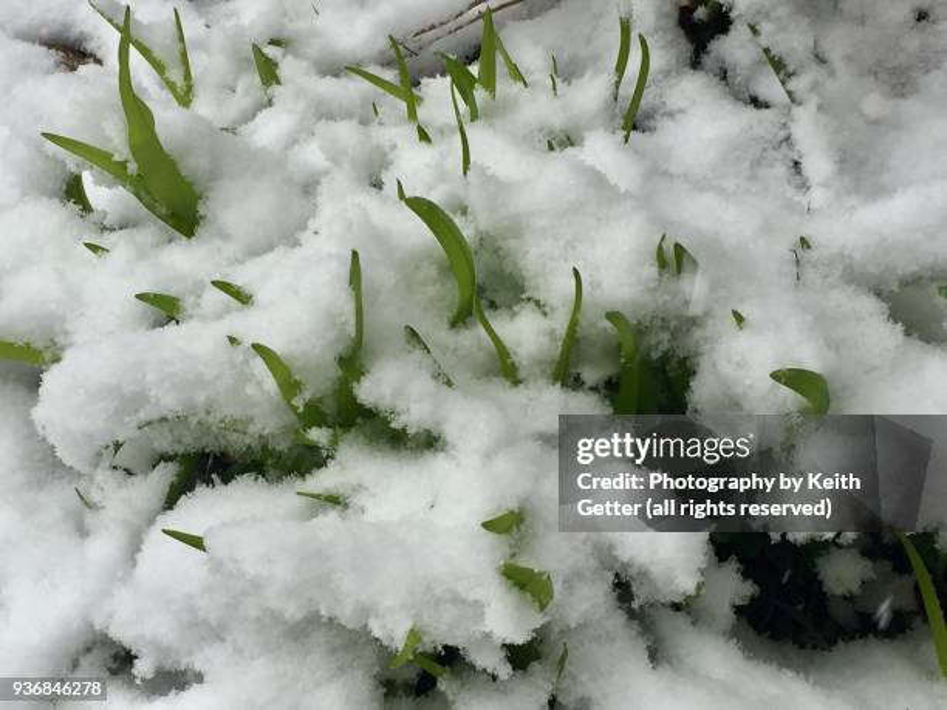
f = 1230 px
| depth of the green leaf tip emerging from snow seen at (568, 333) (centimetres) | 65 |
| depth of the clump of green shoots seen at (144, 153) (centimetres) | 72 |
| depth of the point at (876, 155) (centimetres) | 82 |
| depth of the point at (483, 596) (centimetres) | 61 |
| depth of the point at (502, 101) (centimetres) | 83 |
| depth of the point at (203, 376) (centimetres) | 68 |
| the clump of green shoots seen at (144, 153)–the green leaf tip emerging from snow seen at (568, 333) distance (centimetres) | 27 |
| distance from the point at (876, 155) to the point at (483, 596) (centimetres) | 42 |
